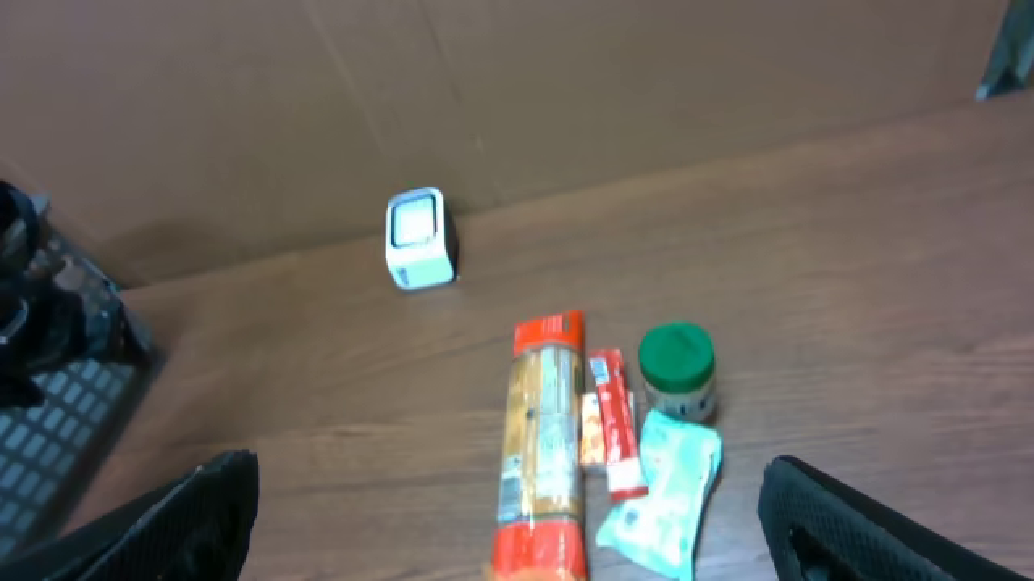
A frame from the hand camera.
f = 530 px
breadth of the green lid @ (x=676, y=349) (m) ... 0.063
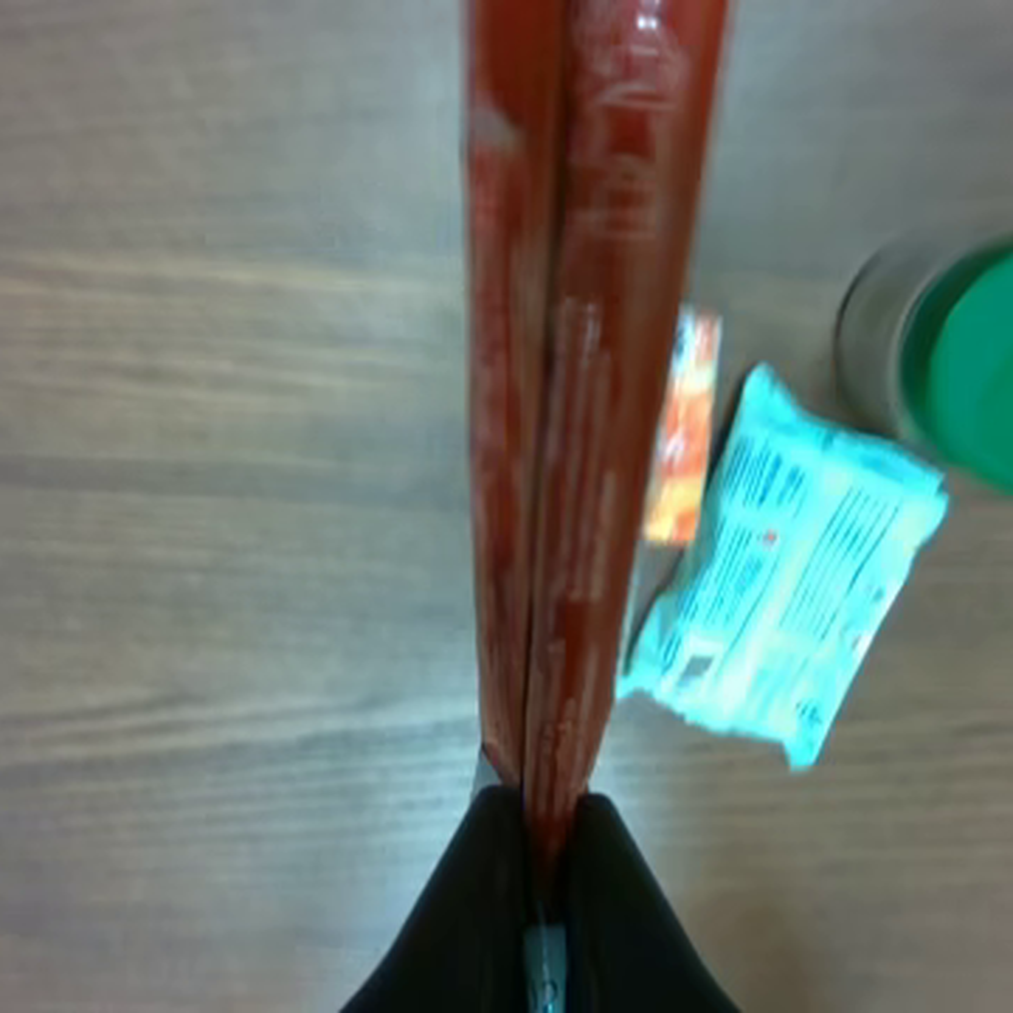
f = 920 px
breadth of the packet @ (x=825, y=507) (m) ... 0.067
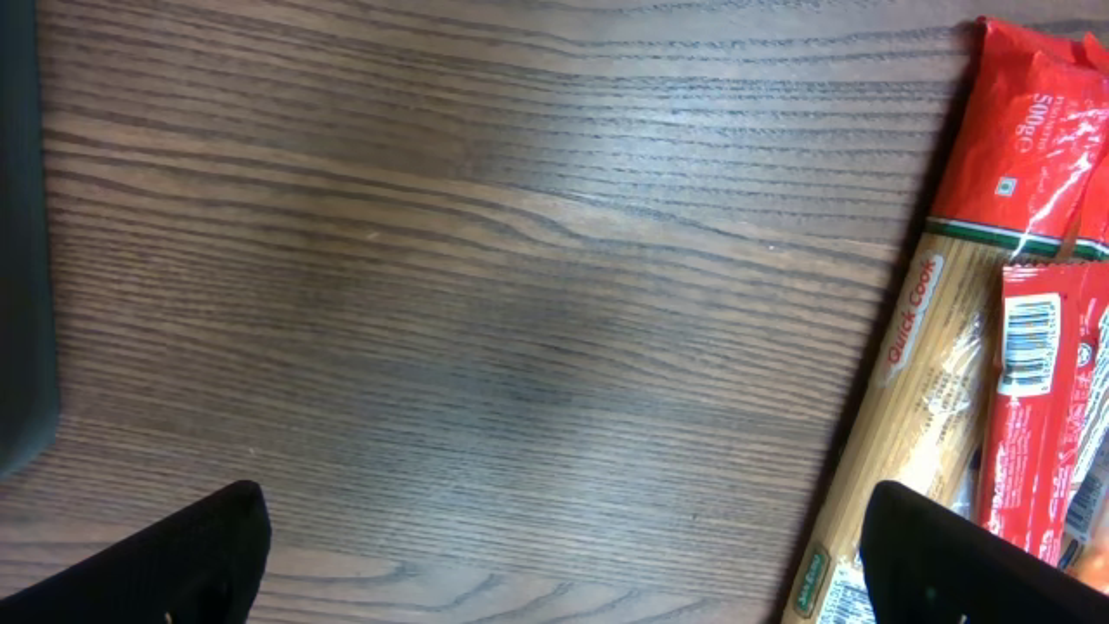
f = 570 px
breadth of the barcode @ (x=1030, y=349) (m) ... 0.017
